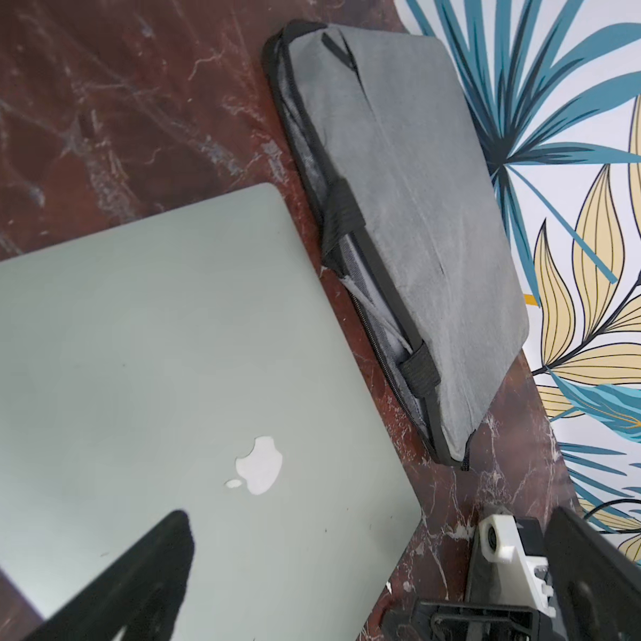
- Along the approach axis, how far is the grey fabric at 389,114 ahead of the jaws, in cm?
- Approximately 31.3 cm.
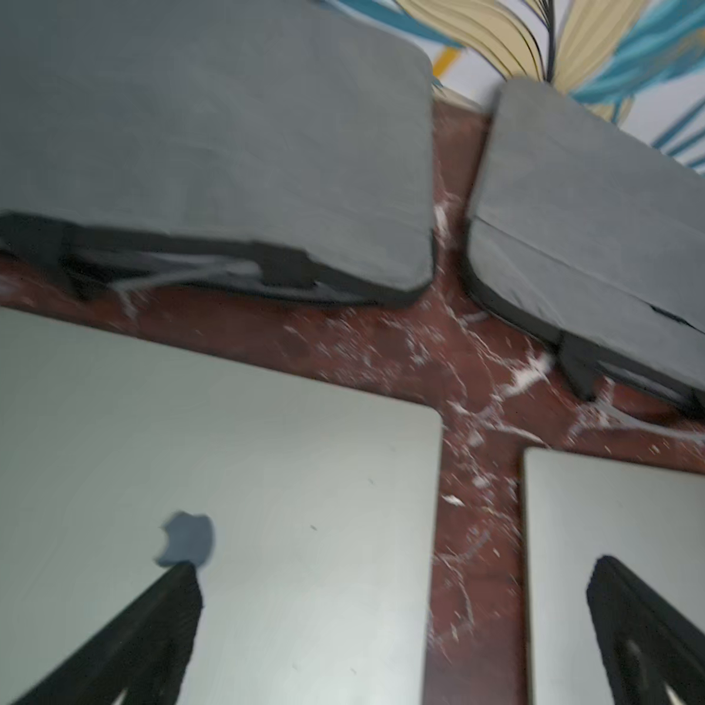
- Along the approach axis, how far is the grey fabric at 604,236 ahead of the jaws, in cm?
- Approximately 35.0 cm.
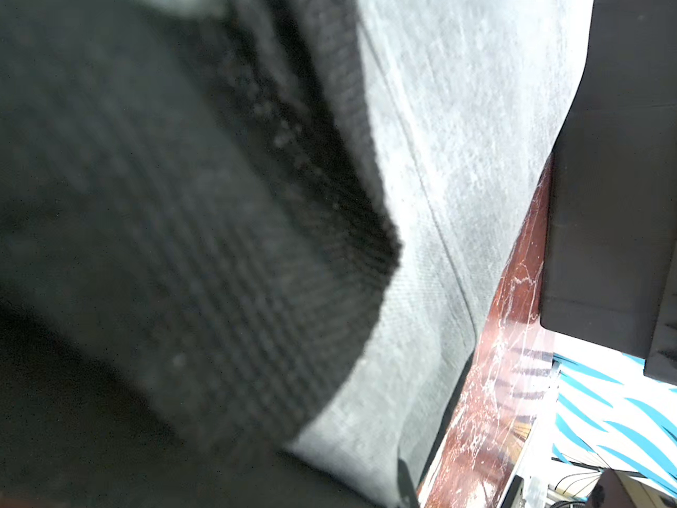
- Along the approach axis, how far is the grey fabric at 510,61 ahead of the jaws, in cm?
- Approximately 6.6 cm.
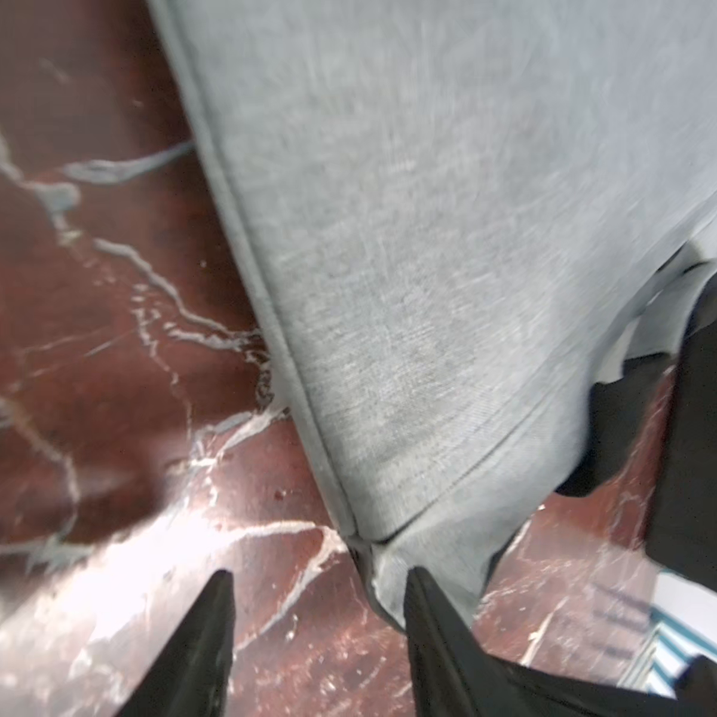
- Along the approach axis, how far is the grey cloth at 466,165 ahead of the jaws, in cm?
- Approximately 4.4 cm.
